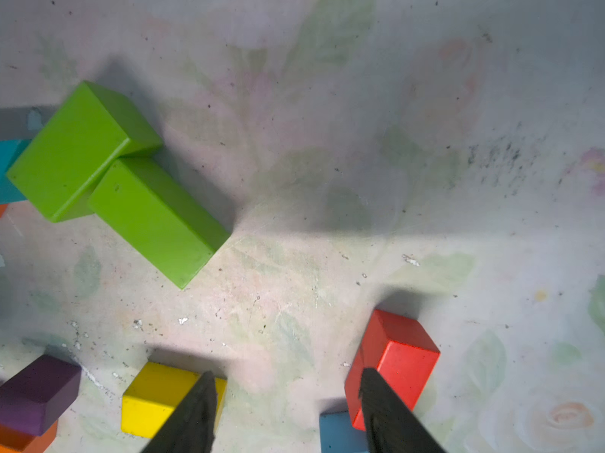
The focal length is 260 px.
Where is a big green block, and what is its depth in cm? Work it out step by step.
Pixel: (96, 129)
Edges: (31, 201), (132, 103)
Span in pixels = √((132 - 31)² + (201 - 103)²) = 141 px
Physical span ≈ 6.6 cm
Distance = focal length × physical span / span in pixels = 260 × 6.6 / 141 = 12.2 cm
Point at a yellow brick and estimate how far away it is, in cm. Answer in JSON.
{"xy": [160, 387], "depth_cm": 16.5}
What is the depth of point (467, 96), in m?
0.130
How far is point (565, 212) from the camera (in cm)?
14.1
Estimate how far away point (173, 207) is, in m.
0.126
